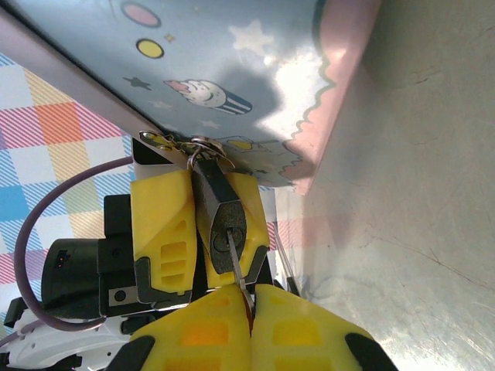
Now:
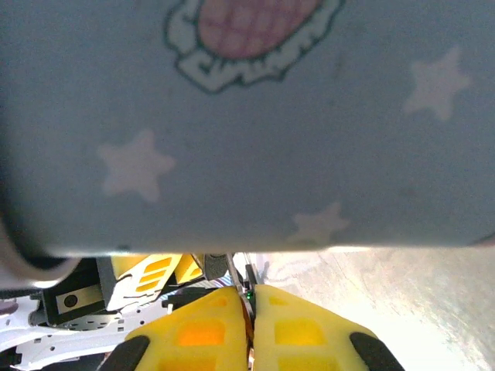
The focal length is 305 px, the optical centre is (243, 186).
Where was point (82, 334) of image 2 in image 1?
hidden
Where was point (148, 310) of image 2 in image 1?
hidden
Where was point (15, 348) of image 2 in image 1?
[76, 356]
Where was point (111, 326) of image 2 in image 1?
hidden
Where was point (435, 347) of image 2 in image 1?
out of view
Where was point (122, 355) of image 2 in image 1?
on the gripper
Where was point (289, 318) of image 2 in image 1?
moved
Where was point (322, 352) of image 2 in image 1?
moved
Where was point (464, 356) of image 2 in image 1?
out of view
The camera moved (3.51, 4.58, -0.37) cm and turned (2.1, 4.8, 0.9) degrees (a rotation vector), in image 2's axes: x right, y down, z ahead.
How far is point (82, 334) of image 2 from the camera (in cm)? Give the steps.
In image 1: hidden, so can't triangulate
Depth by eye ≈ 42.5 cm
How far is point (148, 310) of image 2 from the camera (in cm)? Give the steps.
In image 1: hidden, so can't triangulate
Depth by eye ≈ 46.7 cm
